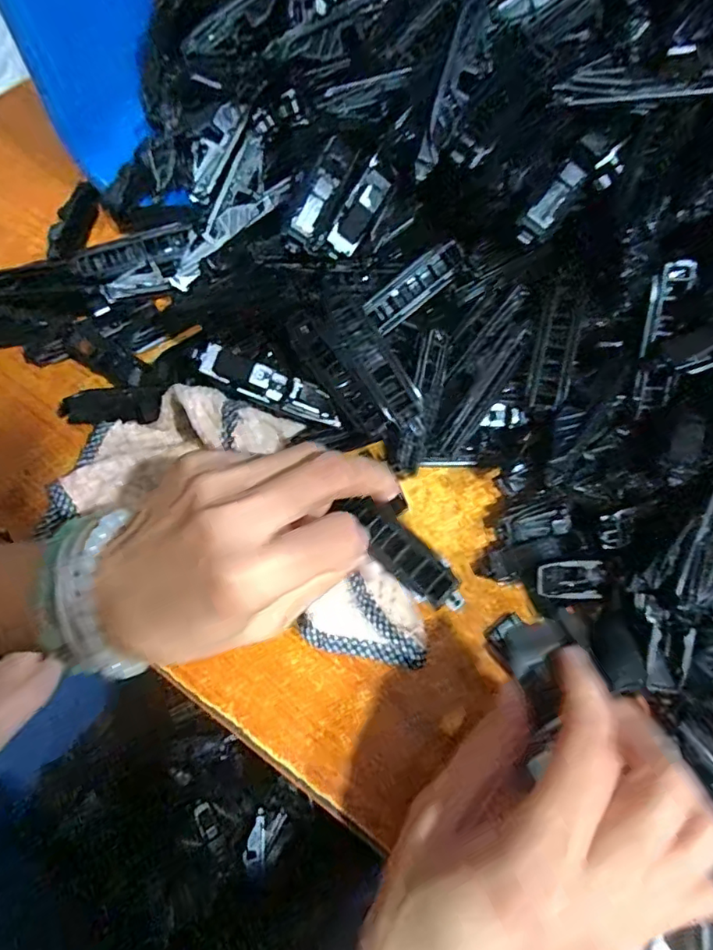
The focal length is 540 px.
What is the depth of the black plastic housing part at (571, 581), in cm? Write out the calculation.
Opposite edges: (536, 581), (606, 581)
Physical size ≈ 3.4 cm
Size in pixels = 606 - 536 = 70 px
Depth = focal length × physical size / size in pixels = 540 × 3.4 / 70 = 26.2 cm
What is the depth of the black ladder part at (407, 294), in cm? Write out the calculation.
Opposite edges: (373, 322), (460, 249)
Physical size ≈ 6.0 cm
Size in pixels = √((460 - 373)² + (322 - 249)²) = 114 px
Depth = focal length × physical size / size in pixels = 540 × 6.0 / 114 = 28.4 cm
